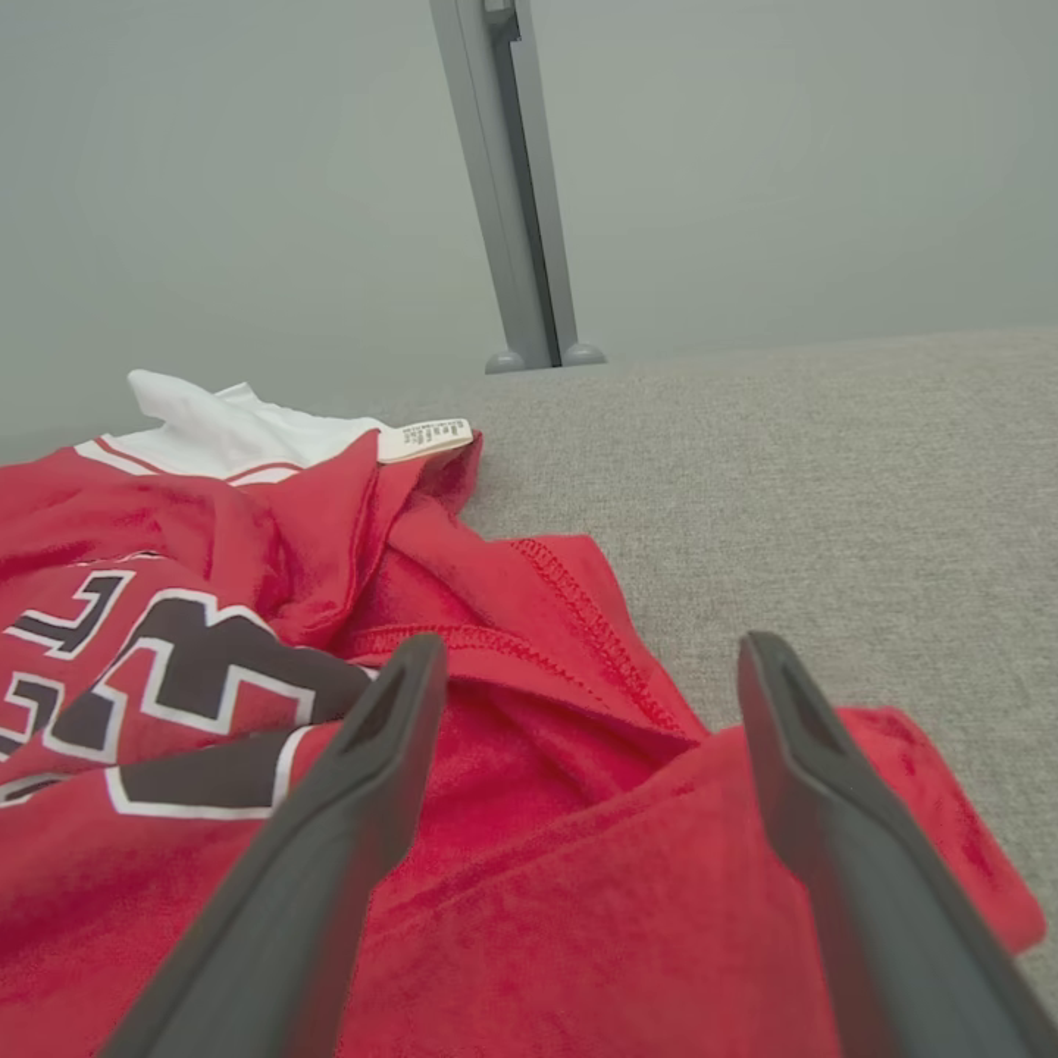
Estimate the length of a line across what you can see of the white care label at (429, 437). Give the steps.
Physical span ≈ 3.0 cm
Endpoints: (380, 447), (472, 430)
Apparent span = √((472 - 380)² + (447 - 430)²) = 94 px
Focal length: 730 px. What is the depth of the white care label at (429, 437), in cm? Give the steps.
Depth = focal length · physical span / apparent span = 730 · 3.0 / 94 = 23.3 cm
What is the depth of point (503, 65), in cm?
53.5
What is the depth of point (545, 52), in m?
0.520
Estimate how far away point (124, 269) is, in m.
0.643
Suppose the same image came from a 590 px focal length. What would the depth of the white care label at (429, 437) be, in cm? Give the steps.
Depth = focal length · physical span / apparent span = 590 · 3.0 / 94 = 18.8 cm
